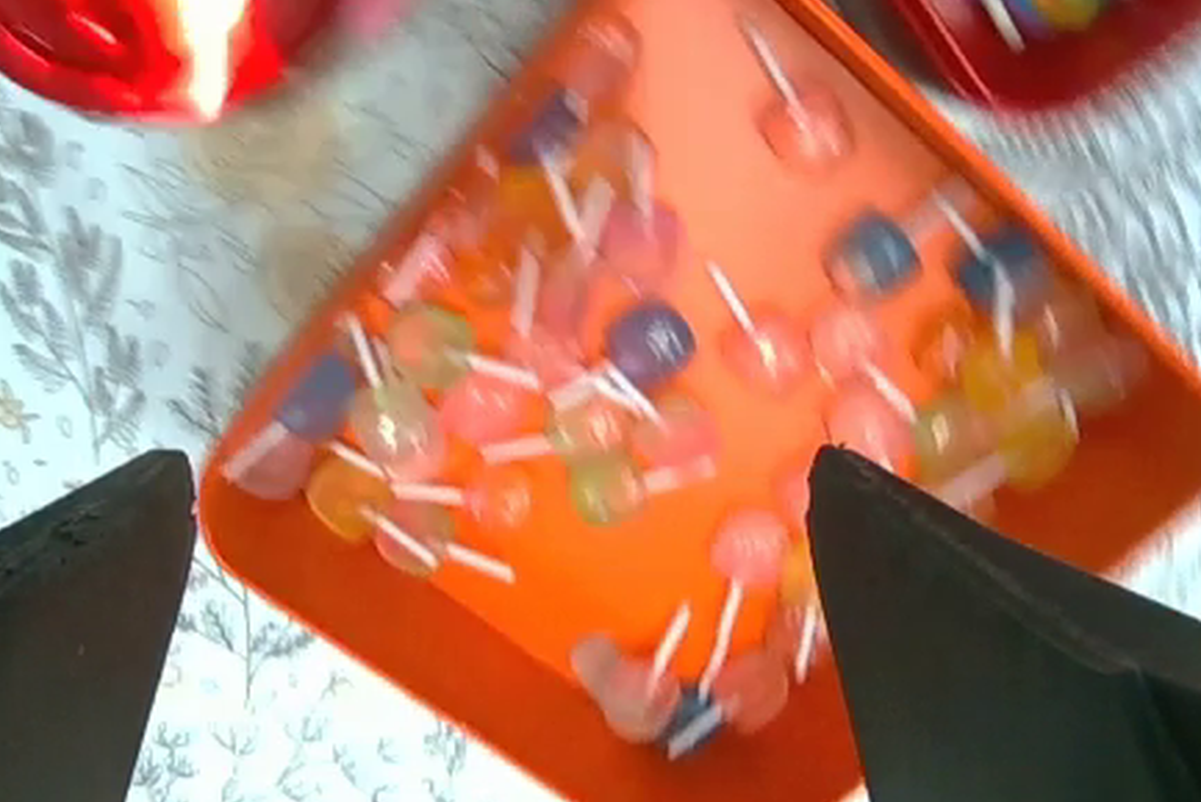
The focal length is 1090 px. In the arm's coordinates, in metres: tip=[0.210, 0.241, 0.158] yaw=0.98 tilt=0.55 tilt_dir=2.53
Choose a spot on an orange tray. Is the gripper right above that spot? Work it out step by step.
Orange tray: at (475, 647)
Going straight down, the gripper lands at: (503, 242)
Offset right in the picture ≈ -0.009 m
Offset up in the picture ≈ -0.117 m
Picture right, in the arm's axes = (cos(yaw), sin(yaw)) = (cos(0.98), sin(0.98)) = (0.557, 0.830)
Picture up, in the arm's axes = (-sin(yaw), cos(yaw)) = (-0.830, 0.557)
Move = offset right × picture right + offset up × picture up = -0.009 × (0.557, 0.830) + (-0.117) × (-0.830, 0.557) = (0.092, -0.073) m
New position = tip + move = (0.210, 0.241) + (0.092, -0.073) = (0.302, 0.168) m
Length of the move = √(0.092² + (-0.073)²) = 0.117 m
Lined up (within 0.02 m)? 0.117 ≥ 0.02, so no
